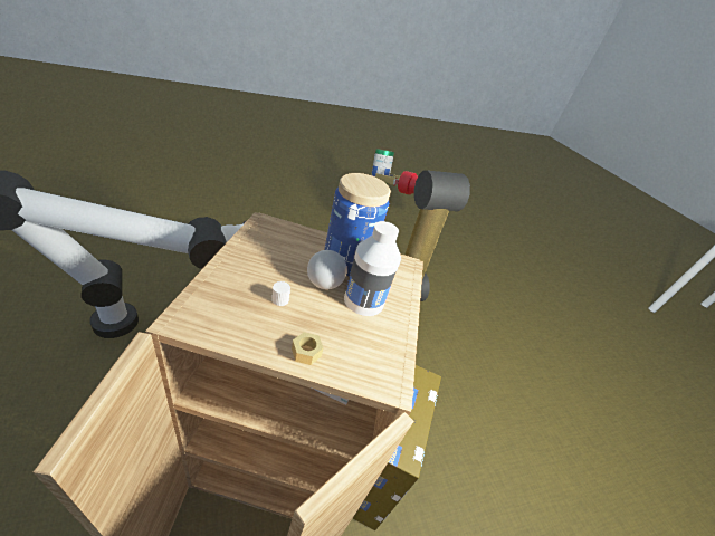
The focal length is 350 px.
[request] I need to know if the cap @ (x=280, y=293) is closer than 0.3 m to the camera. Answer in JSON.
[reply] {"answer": false}
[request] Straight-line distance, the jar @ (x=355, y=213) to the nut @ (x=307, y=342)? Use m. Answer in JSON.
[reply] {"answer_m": 0.178}
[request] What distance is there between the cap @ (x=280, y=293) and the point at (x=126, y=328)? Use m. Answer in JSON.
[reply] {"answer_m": 0.681}
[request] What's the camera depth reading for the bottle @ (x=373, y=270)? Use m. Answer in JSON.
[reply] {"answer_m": 0.436}
